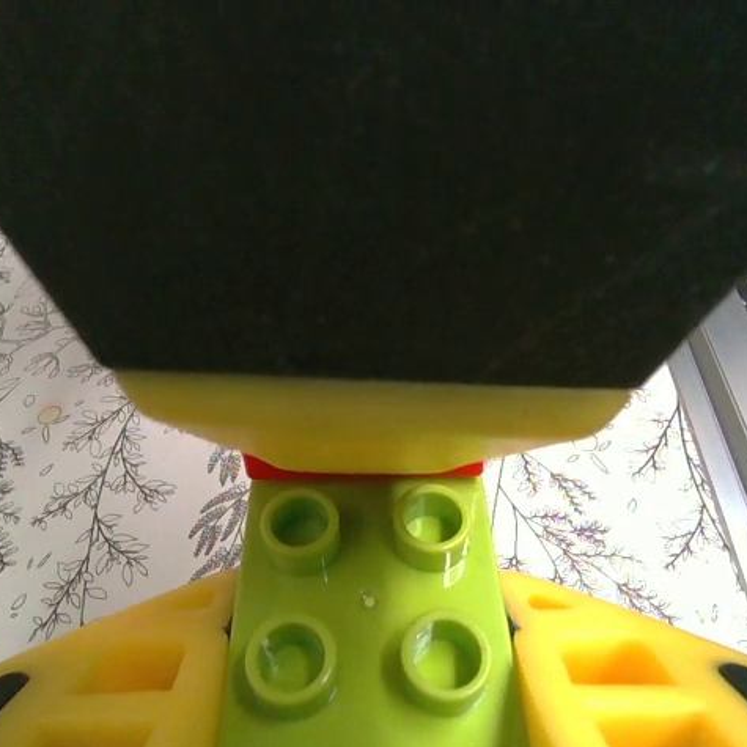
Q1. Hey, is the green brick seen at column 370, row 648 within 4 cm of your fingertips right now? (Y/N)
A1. Y

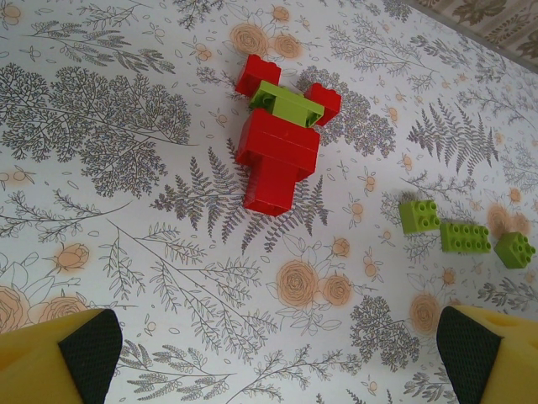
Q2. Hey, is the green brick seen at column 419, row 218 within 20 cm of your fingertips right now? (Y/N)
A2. N

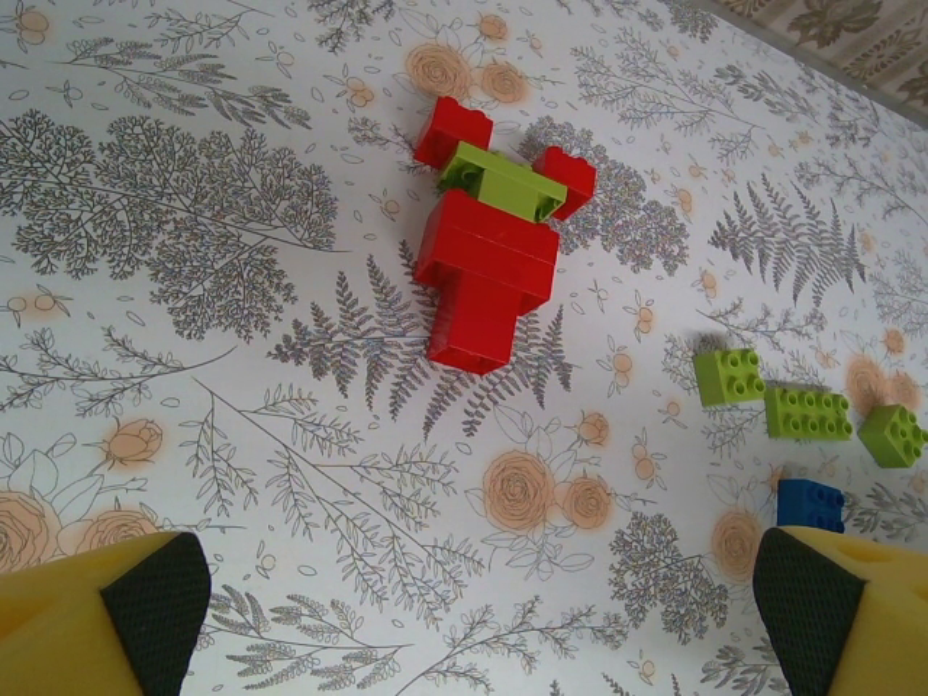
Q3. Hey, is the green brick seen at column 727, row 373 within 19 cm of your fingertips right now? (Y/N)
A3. N

